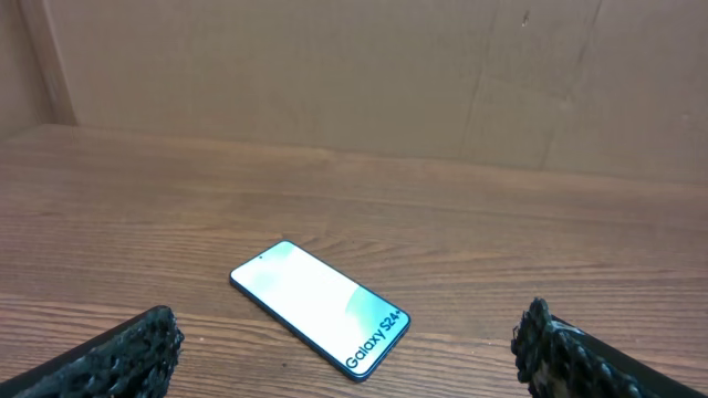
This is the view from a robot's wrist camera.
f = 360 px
[request] Nearer to camera: pixel (453, 48), or pixel (560, 363)?
[reply] pixel (560, 363)
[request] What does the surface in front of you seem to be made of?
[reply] Wood, or a wood-look material
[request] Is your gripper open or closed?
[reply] Your gripper is open, with its two fingers spread apart.
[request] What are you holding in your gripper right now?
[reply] Nothing
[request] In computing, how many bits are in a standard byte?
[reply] Eight bits
